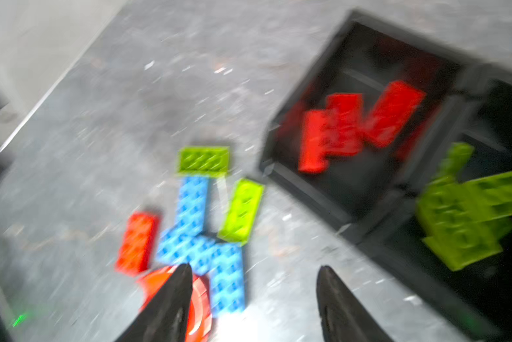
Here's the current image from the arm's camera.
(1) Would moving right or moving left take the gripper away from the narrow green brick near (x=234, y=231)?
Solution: right
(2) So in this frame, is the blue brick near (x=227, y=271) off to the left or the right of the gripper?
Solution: left
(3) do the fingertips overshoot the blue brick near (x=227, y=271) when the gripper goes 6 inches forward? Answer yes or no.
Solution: yes
